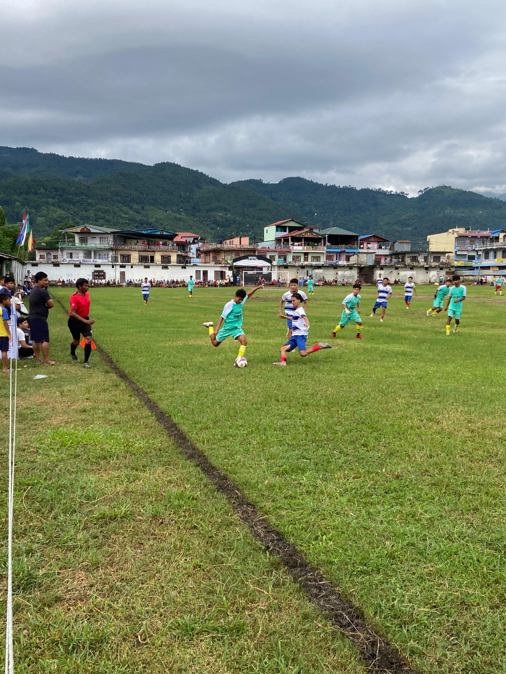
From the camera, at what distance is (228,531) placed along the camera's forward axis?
3.47 m

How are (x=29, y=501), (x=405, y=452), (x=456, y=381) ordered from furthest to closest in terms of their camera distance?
(x=456, y=381) > (x=405, y=452) > (x=29, y=501)

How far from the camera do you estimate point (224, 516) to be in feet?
12.1

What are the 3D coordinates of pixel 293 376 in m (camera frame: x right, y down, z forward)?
(0.79, 0.78, 8.70)

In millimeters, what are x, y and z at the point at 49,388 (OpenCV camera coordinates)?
(-3598, 911, 7832)

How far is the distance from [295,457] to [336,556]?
168cm

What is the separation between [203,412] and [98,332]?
33.2 feet

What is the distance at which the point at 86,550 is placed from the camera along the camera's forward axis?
10.7 ft

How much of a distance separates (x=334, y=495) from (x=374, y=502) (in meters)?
0.35

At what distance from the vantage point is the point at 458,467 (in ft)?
15.0

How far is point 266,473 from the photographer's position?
4430 mm

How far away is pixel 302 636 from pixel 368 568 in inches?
29.4

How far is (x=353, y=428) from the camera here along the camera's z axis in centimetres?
575

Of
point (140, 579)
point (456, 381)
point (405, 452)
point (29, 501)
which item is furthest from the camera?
point (456, 381)

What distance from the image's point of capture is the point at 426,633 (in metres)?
2.51

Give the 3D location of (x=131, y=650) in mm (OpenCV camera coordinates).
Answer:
(-659, 1708, 2412)

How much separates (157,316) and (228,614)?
1866 centimetres

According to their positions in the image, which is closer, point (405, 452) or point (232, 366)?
point (405, 452)

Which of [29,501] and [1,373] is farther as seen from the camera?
[1,373]

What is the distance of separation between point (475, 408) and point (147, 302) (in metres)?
25.6

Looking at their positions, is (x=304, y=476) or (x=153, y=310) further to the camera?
(x=153, y=310)

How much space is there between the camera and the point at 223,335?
9.99 metres

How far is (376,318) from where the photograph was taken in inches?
797
